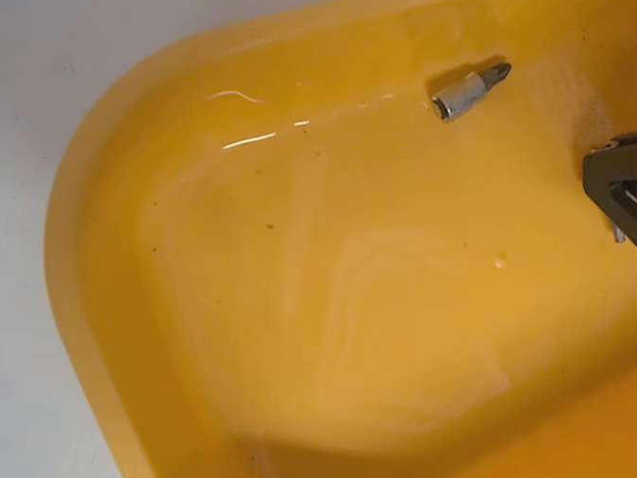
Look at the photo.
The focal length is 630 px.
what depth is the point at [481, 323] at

About 24.2 centimetres.

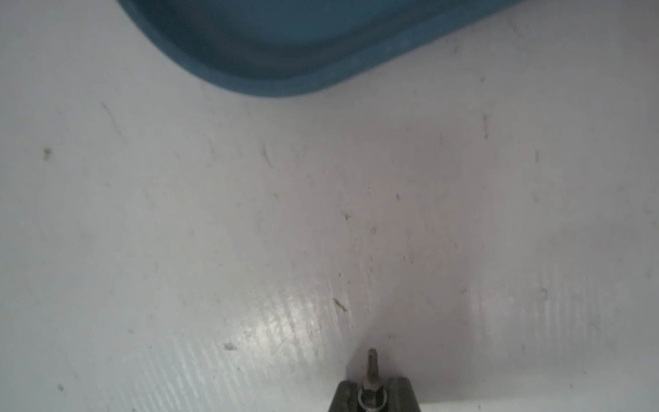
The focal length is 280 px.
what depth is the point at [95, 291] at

About 9.3 centimetres.

